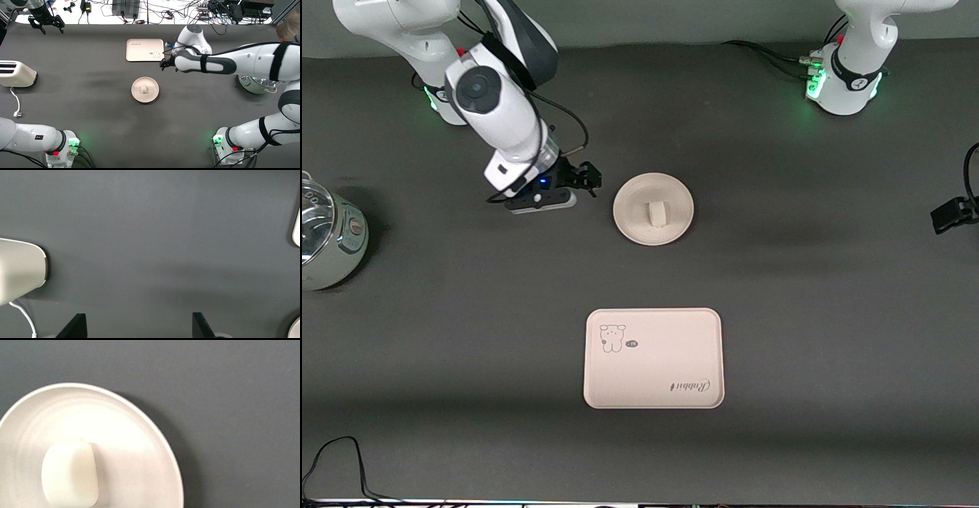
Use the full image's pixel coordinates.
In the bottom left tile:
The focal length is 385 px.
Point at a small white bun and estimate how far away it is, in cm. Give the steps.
Pixel: (70, 473)
Endpoints: (69, 442), (69, 507)
Span in the image = 507 - 442 = 65 px
True span ≈ 5.8 cm
Distance from the camera = focal length × true span / span in the image = 385 × 5.8 / 65 = 34.4 cm
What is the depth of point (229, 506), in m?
0.356
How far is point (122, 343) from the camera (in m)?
0.349
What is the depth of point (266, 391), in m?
0.331
